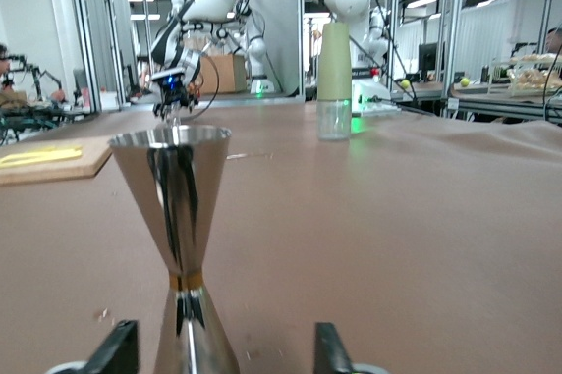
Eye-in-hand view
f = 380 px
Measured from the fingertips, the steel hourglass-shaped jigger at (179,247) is 1.9 in away.
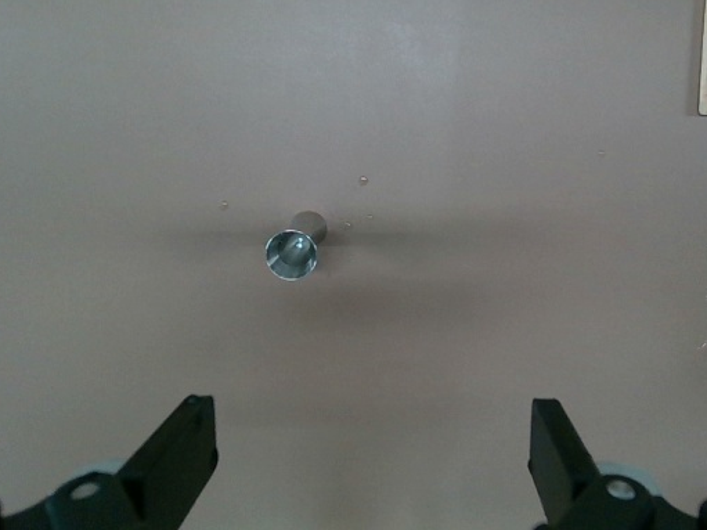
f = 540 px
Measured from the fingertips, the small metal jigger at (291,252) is 14.5 in away.
